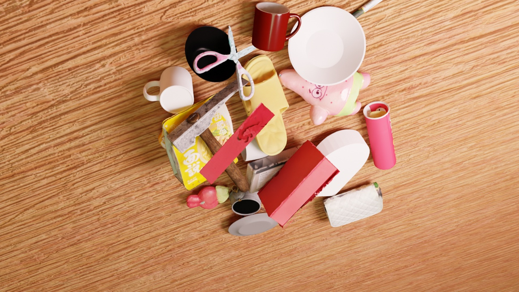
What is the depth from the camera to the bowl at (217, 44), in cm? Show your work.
Opposite edges: (209, 25), (209, 81)
Physical span parallel to the image plane ≈ 12.4 cm
Span in the image = 81 - 25 = 56 px
Focal length ≈ 370 px
Depth = focal length · physical span / span in the image = 370 · 12.4 / 56 = 81.9 cm
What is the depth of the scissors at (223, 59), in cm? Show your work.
Opposite edges: (198, 54), (250, 98)
Physical span parallel to the image plane ≈ 14.9 cm
Span in the image = √((250 - 198)² + (98 - 54)²) = 68 px
Depth = focal length · physical span / span in the image = 370 · 14.9 / 68 = 81.1 cm
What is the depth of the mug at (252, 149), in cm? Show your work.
Opposite edges: (243, 159), (259, 147)
Physical span parallel to the image plane ≈ 5.7 cm
Span in the image = √((259 - 243)² + (159 - 147)²) = 20 px
Depth = focal length · physical span / span in the image = 370 · 5.7 / 20 = 105.5 cm
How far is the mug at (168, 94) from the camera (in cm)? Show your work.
Opposite edges: (143, 89), (193, 89)
Physical span parallel to the image plane ≈ 11.5 cm
Span in the image = 193 - 143 = 50 px
Depth = focal length · physical span / span in the image = 370 · 11.5 / 50 = 85.1 cm
